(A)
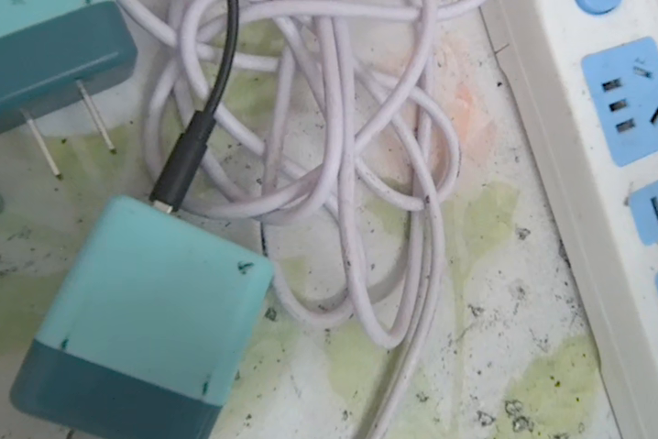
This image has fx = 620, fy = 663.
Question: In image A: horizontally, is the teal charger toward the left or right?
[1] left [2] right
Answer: [1]

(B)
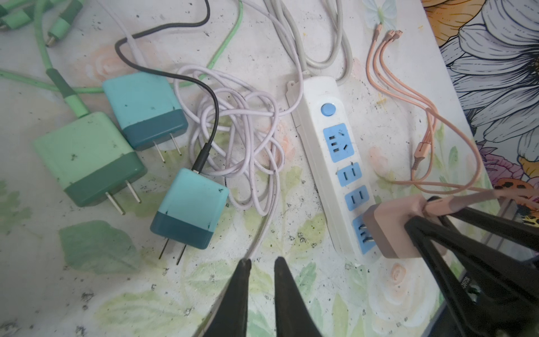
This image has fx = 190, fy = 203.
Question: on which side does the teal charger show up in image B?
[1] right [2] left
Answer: [2]

